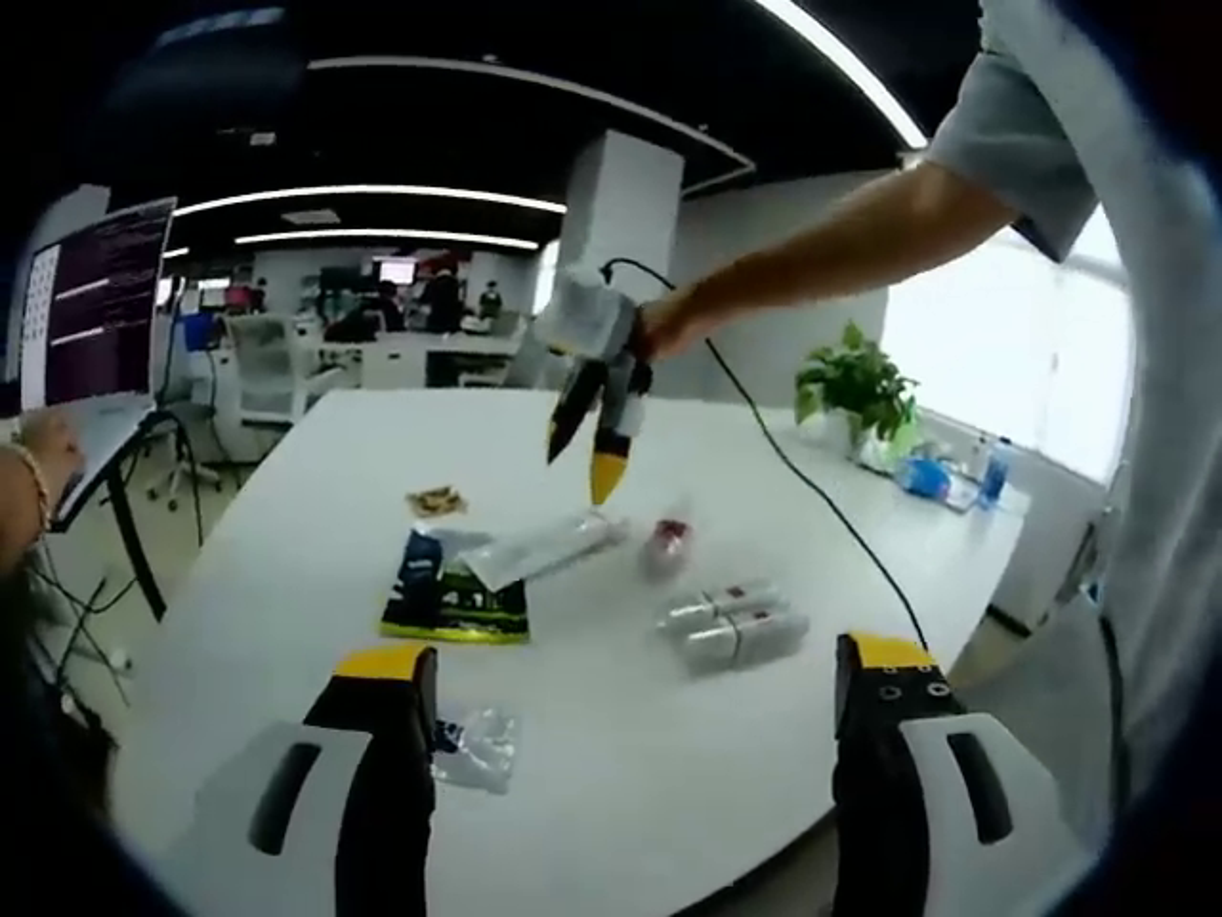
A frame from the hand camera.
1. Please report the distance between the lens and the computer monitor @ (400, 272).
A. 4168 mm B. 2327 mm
A
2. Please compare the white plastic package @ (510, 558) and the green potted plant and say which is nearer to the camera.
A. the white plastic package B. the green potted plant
A
